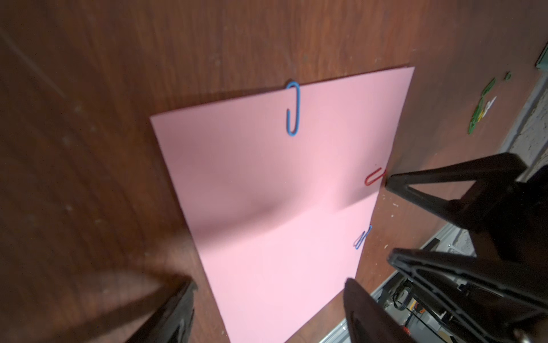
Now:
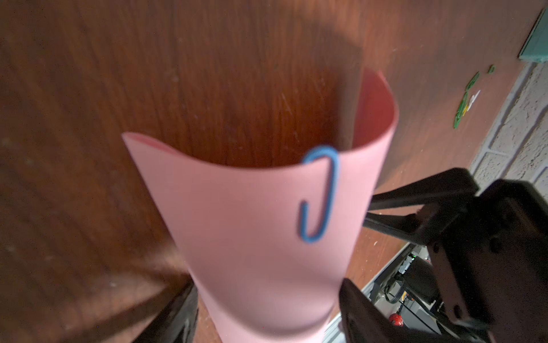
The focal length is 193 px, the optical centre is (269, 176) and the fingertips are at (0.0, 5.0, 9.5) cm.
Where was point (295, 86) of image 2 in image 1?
[320, 78]
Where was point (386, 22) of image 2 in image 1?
[407, 22]
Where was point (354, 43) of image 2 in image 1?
[377, 41]
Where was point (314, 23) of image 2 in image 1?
[341, 20]
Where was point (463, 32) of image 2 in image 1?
[480, 37]
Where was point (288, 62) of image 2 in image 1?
[316, 55]
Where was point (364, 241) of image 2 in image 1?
[375, 243]
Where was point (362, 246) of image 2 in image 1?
[372, 248]
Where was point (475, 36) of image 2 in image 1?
[492, 42]
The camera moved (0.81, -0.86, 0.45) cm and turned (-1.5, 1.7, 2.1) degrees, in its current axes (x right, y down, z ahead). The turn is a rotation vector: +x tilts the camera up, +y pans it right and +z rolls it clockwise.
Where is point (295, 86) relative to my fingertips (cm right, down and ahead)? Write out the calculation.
Match in image 1: (320, 78)
Lens distortion: small
With the camera's turn undone = (320, 78) rotated by (1.5, -1.7, -2.1) degrees = (311, 71)
Parallax in x = 311 - 295 = 16 px
Pixels from centre = 311 - 269 = 42 px
Depth = (focal length × move right - pixels from centre × move ahead) / parallax = (193 × 0.81 - 42 × 0.45) / 16 = (156.33 - 18.9) / 16 = 137.43 / 16 = 8.6 cm
Right of the camera ≈ 1.1 cm
Down from the camera ≈ -3.8 cm
From the fingertips = (right, down, depth) - fingertips = (1.1, -3.8, 8.6) - (0.0, 5.0, 9.5) = (1.1, -8.8, -0.9) cm
Between the fingers? no
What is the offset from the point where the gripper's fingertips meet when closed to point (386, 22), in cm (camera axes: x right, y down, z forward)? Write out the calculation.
Match in image 1: (407, 22)
Lens distortion: small
With the camera's turn undone = (407, 22) rotated by (1.5, -1.7, -2.1) degrees = (396, 12)
Parallax in x = 396 - 386 = 10 px
Pixels from centre = 396 - 269 = 127 px
Depth = (focal length × move right - pixels from centre × move ahead) / parallax = (193 × 0.81 - 127 × 0.45) / 10 = (156.33 - 57.15) / 10 = 99.18 / 10 = 9.9 cm
Right of the camera ≈ 6.0 cm
Down from the camera ≈ -7.4 cm
From the fingertips = (right, down, depth) - fingertips = (6.0, -7.4, 9.9) - (0.0, 5.0, 9.5) = (6.0, -12.4, 0.4) cm
Between the fingers? no
